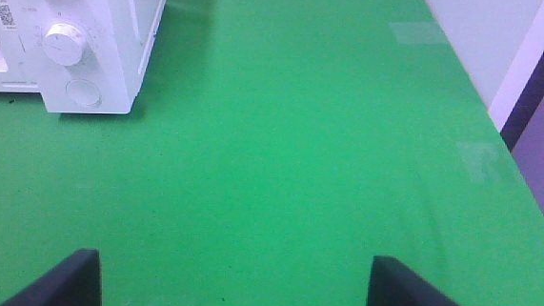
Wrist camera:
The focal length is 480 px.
open gripper how much for the button seen at column 83, row 92?

3.5 centimeters

